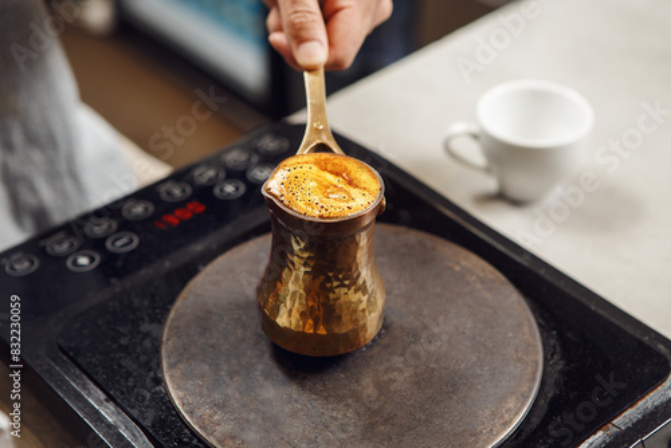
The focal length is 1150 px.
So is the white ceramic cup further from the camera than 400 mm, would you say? Yep.
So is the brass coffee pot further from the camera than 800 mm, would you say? Nope.
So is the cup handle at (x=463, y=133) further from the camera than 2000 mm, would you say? Nope.
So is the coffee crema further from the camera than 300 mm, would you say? Yep.
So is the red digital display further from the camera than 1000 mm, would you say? Nope.
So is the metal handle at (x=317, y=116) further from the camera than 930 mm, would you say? Nope.
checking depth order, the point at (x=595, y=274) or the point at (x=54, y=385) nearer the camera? point at (x=54, y=385)
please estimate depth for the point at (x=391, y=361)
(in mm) 613
